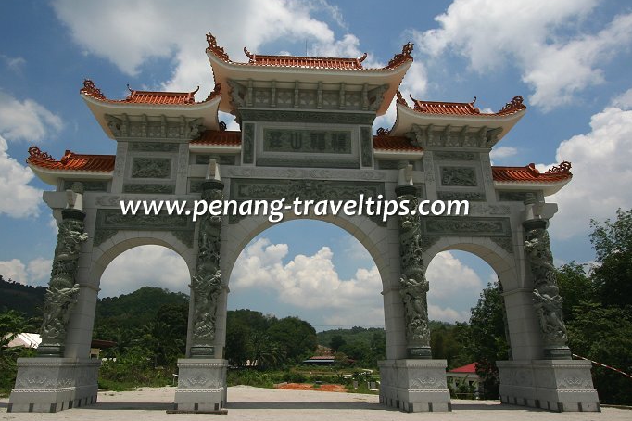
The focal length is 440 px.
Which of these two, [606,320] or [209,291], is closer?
[209,291]

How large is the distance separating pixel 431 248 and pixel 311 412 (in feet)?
16.1

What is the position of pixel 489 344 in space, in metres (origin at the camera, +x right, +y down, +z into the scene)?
(7.68, 5.93, 19.80)

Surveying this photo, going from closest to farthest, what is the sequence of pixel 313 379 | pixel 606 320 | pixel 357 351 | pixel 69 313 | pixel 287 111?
pixel 69 313
pixel 287 111
pixel 606 320
pixel 313 379
pixel 357 351

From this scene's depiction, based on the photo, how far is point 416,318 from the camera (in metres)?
10.2

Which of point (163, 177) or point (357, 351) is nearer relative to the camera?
point (163, 177)

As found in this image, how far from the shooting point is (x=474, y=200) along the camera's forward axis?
39.0ft

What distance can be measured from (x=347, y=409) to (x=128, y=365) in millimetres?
17419

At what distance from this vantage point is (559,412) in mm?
9814

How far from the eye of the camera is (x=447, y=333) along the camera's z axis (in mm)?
49012

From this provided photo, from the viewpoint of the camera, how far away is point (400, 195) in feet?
36.9

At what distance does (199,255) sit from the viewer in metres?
10.1

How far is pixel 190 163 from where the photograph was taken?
1134 centimetres

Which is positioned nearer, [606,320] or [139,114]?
[139,114]

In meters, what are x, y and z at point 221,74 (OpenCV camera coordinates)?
(-2.56, -3.65, 11.61)

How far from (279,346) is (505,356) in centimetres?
3667

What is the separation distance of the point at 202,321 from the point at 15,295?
7628 centimetres

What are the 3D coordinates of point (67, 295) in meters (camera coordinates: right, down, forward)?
(-5.66, 1.93, 9.68)

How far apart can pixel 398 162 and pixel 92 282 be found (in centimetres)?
839

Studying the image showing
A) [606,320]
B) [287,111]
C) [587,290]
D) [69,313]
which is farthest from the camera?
[587,290]

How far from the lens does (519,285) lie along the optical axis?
11418mm

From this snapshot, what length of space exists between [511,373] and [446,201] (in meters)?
4.74

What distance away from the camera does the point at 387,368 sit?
10.8 m
